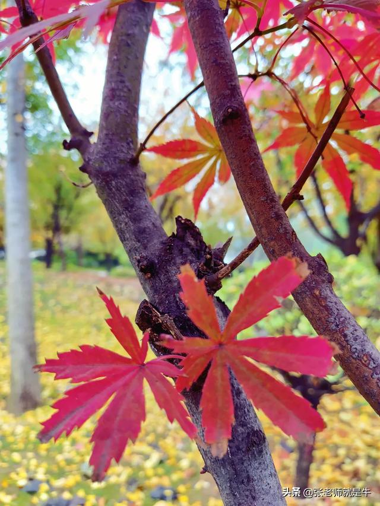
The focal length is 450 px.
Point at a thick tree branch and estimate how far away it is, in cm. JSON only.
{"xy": [167, 253], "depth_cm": 23.7}
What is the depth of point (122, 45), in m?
0.300
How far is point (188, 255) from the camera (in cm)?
23.8
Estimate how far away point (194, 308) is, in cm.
16.4
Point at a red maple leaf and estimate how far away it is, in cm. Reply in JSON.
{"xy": [244, 353], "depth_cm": 16.4}
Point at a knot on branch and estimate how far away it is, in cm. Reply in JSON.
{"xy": [199, 251], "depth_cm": 24.1}
